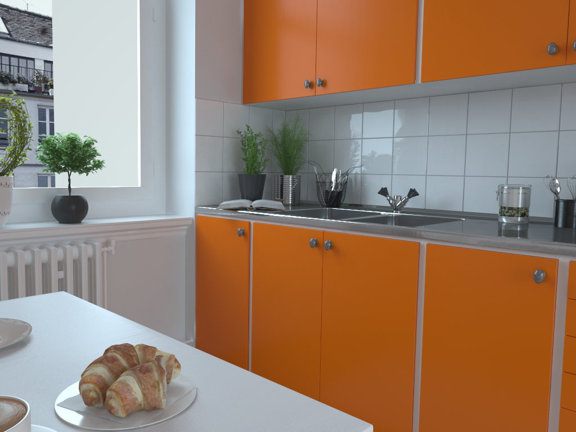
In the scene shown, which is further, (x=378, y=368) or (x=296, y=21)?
(x=296, y=21)

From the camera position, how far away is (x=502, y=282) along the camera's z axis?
1.51 meters

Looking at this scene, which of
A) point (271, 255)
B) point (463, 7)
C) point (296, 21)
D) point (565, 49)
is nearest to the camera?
point (565, 49)

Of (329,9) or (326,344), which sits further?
(329,9)

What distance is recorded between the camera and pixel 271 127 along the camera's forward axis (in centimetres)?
293

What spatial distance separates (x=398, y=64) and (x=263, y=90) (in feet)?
2.62

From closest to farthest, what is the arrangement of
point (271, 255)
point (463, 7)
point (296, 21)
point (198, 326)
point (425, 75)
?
1. point (463, 7)
2. point (425, 75)
3. point (271, 255)
4. point (296, 21)
5. point (198, 326)

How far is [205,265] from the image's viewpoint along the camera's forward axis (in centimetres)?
254

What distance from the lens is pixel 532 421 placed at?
1.46 m

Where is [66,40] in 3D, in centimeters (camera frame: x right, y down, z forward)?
(-95, -78, 230)

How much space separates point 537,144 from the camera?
204 cm

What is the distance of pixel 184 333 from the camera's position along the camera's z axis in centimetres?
269

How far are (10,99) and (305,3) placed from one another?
1.39 metres

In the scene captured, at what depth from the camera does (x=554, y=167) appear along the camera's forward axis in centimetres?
200

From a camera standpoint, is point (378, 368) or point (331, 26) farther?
point (331, 26)

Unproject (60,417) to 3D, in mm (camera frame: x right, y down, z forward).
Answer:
(-238, 232, 558)

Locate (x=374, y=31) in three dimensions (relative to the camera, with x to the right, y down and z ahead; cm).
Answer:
(43, -77, 214)

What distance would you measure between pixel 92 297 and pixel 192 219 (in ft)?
2.10

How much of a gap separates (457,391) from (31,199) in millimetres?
1898

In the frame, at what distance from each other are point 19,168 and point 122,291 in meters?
0.73

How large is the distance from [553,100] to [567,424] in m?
1.23

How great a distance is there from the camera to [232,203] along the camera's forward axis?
2346 mm

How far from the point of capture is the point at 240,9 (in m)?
2.71
